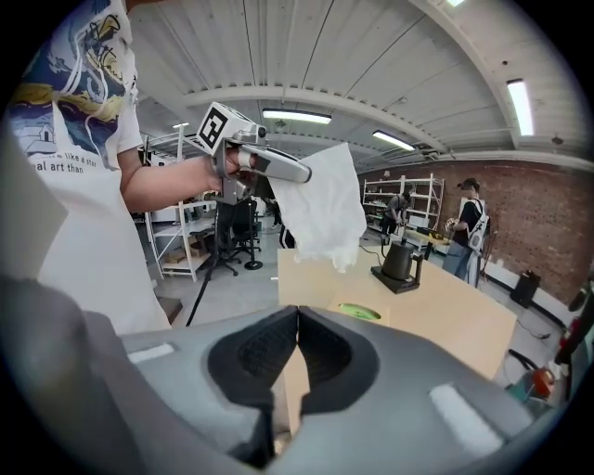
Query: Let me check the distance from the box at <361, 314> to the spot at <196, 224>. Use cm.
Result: 246 cm
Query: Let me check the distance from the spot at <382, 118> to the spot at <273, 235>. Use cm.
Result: 357 cm
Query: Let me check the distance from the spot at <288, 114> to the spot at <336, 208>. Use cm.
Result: 258 cm
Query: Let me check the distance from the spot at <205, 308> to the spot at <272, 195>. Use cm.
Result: 156 cm
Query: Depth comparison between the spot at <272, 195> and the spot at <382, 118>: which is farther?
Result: the spot at <382, 118>
